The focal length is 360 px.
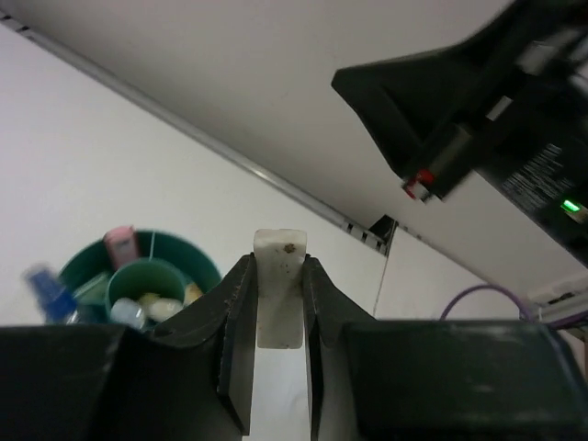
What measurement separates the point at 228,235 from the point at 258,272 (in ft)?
1.163

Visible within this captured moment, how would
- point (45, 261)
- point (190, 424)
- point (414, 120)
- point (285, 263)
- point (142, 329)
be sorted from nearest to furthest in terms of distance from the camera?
point (190, 424), point (285, 263), point (414, 120), point (142, 329), point (45, 261)

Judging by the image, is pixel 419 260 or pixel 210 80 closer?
pixel 210 80

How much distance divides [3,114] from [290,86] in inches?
14.49

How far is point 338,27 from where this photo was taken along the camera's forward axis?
42.5cm

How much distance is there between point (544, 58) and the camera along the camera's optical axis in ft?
0.408

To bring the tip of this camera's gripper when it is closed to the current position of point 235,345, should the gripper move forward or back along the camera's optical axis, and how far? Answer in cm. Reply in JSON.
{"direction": "back", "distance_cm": 5.4}

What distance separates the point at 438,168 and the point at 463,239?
0.480 m

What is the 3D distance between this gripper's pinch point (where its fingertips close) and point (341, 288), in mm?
381

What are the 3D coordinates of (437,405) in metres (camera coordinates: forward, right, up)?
(0.030, 0.012, -0.015)

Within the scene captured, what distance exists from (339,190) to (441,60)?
0.452 metres

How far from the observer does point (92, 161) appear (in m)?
0.463

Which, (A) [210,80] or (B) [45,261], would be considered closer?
(B) [45,261]

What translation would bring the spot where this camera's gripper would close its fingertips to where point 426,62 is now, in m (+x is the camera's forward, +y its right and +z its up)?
(0.018, 0.067, 0.092)

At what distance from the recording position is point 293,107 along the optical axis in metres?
0.525

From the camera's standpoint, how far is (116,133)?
499 mm

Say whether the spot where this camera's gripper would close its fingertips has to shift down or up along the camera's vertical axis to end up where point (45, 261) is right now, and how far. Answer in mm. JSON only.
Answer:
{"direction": "down", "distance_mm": 25}

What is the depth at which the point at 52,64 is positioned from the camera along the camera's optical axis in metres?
0.516

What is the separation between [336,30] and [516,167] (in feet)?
1.146

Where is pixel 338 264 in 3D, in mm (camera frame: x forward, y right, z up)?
(537, 61, -64)

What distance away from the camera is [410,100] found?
0.183m

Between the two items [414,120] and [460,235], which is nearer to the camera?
[414,120]

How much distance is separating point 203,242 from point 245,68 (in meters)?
0.251

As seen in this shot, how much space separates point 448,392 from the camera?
1.19 inches

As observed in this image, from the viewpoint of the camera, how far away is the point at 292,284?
0.470ft

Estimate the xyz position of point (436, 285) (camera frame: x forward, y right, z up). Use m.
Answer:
(0.588, 0.228, -0.106)

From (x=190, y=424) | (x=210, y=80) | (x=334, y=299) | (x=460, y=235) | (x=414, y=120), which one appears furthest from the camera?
(x=460, y=235)
